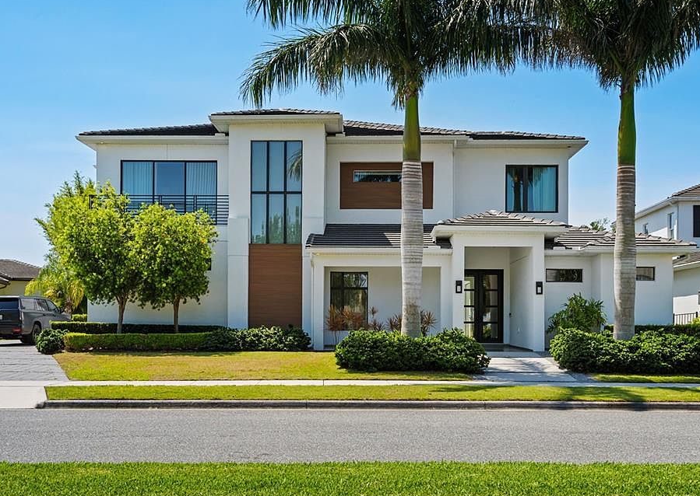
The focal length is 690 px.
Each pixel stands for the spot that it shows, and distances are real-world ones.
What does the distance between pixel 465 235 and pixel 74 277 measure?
12.4 meters

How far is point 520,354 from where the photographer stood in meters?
19.6

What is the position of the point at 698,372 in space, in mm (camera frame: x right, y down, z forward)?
(7846, 2800, 15627)

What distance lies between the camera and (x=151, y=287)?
2184 cm

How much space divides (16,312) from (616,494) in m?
24.5

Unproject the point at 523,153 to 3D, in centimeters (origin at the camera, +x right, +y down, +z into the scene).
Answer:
(624, -340, 2489)

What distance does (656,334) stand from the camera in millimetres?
16445

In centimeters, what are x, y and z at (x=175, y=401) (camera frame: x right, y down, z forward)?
(-313, 276, 1241)

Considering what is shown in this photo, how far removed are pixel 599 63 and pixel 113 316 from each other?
1739 cm

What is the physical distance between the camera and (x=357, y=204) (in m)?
24.2

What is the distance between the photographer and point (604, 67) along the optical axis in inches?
648

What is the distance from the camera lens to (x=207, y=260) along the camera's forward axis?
22378 millimetres

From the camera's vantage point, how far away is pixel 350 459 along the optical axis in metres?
8.02

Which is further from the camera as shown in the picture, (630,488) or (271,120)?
(271,120)

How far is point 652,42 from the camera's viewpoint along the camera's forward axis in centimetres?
1552

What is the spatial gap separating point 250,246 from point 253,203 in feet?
4.87

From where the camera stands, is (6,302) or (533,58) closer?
(533,58)

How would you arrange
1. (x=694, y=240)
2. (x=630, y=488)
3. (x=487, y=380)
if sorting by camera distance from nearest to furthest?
(x=630, y=488) → (x=487, y=380) → (x=694, y=240)

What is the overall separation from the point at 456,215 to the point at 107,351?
490 inches

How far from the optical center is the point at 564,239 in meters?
22.6

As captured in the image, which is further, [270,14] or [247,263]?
[247,263]

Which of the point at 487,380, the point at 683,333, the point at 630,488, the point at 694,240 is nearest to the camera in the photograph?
the point at 630,488

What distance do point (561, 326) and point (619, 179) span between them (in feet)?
16.5
